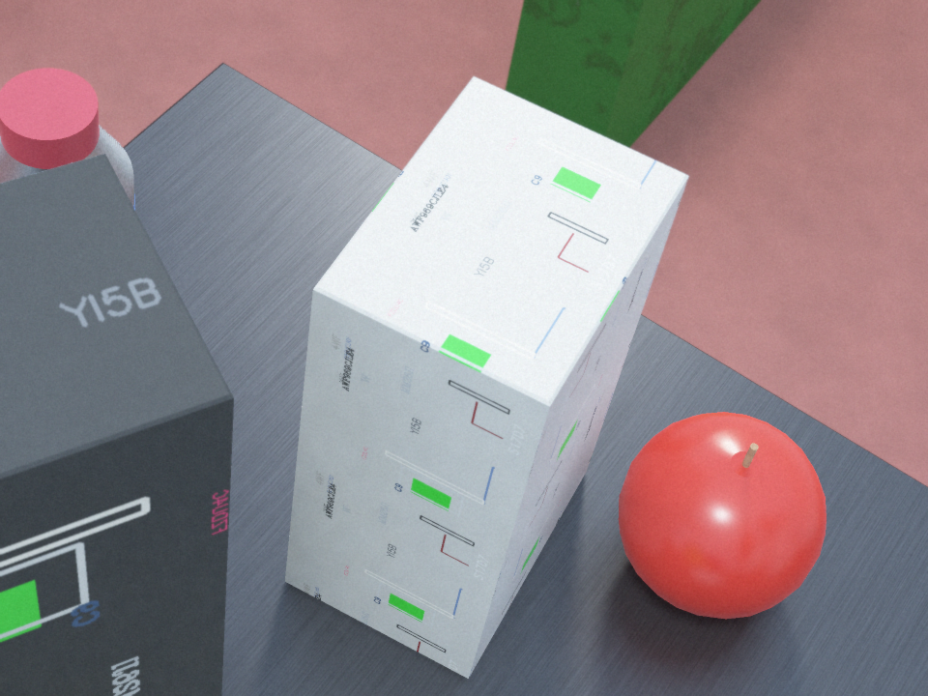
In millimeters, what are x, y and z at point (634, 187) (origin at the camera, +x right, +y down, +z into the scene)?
(47, -44, 479)

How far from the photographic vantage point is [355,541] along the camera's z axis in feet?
1.73

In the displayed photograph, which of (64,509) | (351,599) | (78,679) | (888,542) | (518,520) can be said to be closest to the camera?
(64,509)

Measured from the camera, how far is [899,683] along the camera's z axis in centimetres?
57.7

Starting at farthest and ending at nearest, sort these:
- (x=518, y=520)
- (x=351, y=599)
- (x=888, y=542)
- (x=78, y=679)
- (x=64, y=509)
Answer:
(x=888, y=542)
(x=351, y=599)
(x=518, y=520)
(x=78, y=679)
(x=64, y=509)

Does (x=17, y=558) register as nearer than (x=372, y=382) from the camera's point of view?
Yes

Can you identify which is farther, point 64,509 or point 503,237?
point 503,237

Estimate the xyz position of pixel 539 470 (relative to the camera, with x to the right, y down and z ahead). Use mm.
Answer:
(21, 33, 476)

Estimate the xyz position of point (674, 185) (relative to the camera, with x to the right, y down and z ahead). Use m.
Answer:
(0.058, -0.045, 0.482)

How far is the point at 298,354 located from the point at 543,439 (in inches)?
7.48

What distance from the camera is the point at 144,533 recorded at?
1.321 ft

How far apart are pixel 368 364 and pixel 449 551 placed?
0.248 feet

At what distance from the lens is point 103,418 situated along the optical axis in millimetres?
368

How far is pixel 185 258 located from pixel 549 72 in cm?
110.9

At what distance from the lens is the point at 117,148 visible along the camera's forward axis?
22.02 inches

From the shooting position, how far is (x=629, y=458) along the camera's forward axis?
0.62 m

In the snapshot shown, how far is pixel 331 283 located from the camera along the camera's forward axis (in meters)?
0.45

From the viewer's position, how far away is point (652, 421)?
626 millimetres

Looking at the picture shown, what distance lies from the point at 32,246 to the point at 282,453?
8.56 inches

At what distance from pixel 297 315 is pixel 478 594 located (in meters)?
0.16

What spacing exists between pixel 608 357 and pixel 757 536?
0.08 m

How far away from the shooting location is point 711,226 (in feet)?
5.88
